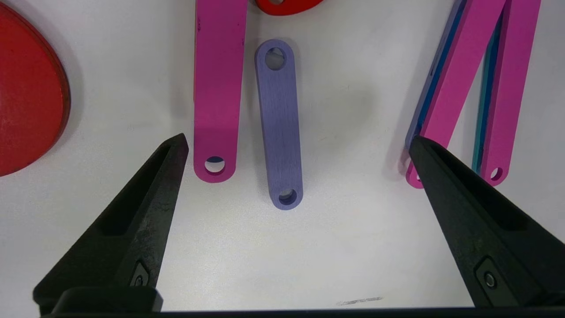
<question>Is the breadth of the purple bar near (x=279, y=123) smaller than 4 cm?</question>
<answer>yes</answer>
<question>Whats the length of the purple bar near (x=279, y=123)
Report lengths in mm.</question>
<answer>about 87 mm</answer>
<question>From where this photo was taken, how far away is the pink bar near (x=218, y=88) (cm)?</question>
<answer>about 12.2 cm</answer>
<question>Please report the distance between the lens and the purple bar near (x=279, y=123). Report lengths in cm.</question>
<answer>about 14.0 cm</answer>
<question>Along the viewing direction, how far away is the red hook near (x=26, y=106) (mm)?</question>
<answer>about 110 mm</answer>
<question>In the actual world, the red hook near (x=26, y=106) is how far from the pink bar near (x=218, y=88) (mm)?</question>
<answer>about 74 mm</answer>
